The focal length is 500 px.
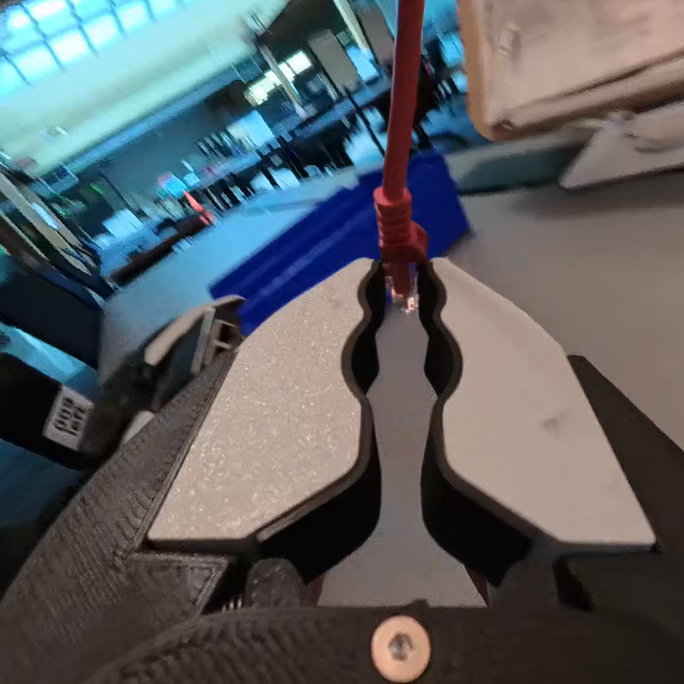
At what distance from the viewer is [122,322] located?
4.577 ft

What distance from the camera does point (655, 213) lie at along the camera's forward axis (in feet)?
1.30

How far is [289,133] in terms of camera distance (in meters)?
4.54

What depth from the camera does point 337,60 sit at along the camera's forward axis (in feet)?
9.60

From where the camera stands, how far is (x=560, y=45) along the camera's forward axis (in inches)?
16.53

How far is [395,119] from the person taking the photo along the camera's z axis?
0.10 meters

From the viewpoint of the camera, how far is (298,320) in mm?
106

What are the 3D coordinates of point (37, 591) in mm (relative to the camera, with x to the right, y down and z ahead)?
(-35, 28, 66)

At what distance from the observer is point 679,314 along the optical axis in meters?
0.30

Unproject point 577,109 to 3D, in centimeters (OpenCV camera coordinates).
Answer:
(21.1, -21.0, 40.7)

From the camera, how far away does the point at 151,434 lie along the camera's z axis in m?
0.08
